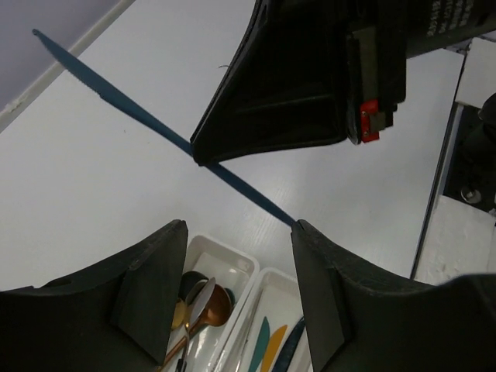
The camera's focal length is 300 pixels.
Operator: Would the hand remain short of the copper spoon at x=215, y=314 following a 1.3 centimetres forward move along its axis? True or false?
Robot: True
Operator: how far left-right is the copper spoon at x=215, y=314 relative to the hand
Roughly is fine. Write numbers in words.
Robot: Left: three centimetres
